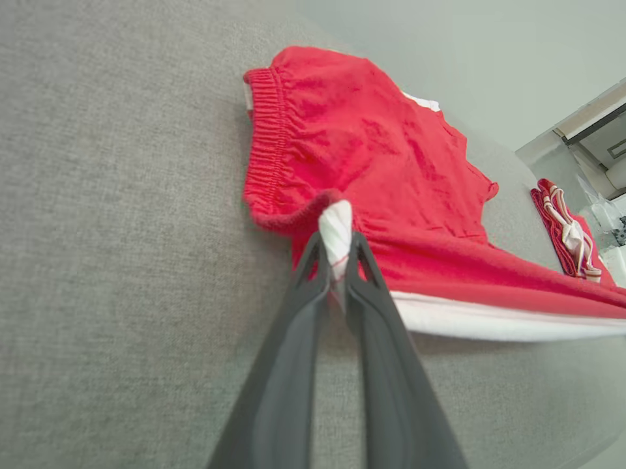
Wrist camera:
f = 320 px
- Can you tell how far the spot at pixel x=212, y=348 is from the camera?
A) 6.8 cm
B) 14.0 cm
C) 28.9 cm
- B
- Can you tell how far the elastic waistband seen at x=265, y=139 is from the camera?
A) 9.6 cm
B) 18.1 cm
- B
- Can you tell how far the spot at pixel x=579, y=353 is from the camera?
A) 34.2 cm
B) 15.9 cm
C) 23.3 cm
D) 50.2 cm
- A
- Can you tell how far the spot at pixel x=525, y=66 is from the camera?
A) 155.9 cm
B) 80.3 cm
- B
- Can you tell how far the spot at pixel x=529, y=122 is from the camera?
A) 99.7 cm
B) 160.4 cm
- A
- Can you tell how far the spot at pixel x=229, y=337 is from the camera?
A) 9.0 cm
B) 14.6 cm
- B
